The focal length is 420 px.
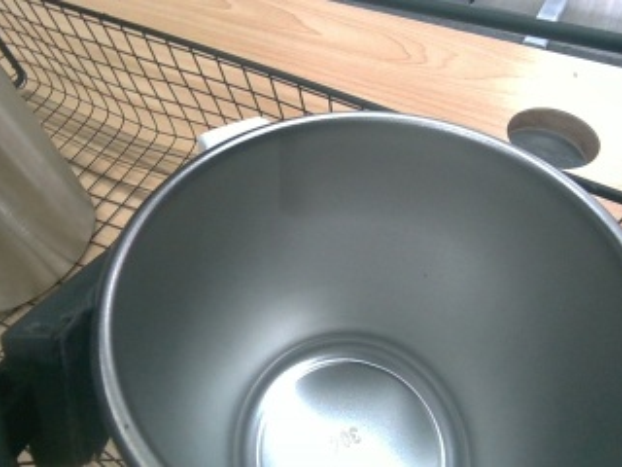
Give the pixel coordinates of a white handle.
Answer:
[234, 129]

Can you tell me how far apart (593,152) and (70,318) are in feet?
0.892

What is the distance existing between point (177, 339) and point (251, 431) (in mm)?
35

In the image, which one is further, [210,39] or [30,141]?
[210,39]

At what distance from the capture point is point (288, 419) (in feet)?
0.347

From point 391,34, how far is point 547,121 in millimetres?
129

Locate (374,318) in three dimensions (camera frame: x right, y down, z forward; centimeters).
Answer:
(1.7, 2.2, 11.2)

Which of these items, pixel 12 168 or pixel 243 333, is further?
pixel 12 168

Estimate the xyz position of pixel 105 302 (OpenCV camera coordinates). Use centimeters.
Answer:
(-3.0, 1.0, 6.3)

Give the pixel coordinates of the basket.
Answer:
[197,88]

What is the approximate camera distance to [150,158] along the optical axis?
24.7 cm

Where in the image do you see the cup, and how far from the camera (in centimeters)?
(372,292), 10.8 centimeters

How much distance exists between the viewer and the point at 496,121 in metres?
0.252

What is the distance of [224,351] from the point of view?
0.322 feet

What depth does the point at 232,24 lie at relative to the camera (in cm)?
33.2

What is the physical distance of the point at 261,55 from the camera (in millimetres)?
305

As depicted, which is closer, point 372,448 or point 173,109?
point 372,448

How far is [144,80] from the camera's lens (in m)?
0.292

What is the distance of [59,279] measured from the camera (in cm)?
20.1

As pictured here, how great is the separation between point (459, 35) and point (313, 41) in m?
0.108
